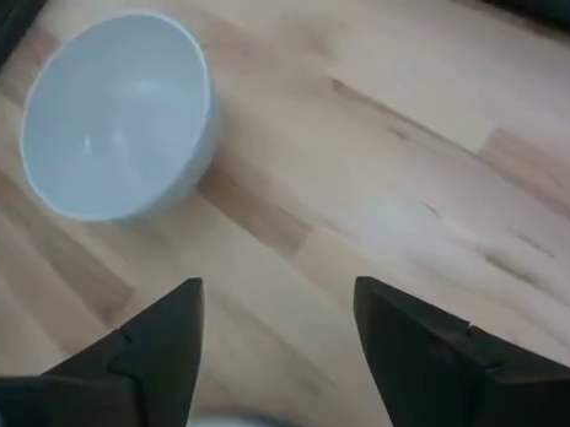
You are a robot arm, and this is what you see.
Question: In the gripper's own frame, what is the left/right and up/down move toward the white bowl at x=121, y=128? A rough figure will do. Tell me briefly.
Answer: 4 inches to the left and 0 inches up.

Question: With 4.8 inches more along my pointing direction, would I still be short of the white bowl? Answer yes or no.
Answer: Yes.

